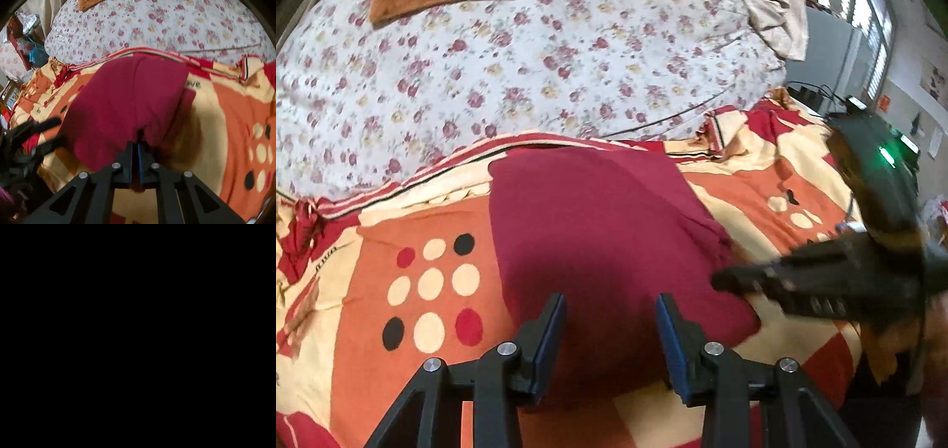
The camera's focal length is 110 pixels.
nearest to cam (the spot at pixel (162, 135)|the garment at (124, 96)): spot at pixel (162, 135)
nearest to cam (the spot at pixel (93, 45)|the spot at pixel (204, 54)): spot at pixel (204, 54)
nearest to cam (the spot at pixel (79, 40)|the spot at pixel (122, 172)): spot at pixel (122, 172)
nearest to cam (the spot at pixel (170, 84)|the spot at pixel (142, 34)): spot at pixel (170, 84)
